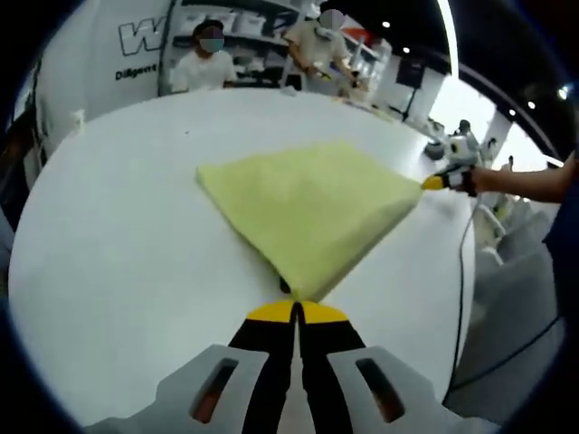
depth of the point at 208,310 13 centimeters
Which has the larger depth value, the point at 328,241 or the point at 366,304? the point at 328,241
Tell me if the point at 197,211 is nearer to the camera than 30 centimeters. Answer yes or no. yes
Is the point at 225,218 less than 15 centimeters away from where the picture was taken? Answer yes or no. no
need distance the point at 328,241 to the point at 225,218 12 centimeters
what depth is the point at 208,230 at 19 centimeters
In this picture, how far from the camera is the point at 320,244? 20 centimeters
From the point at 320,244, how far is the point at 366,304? 8 centimeters
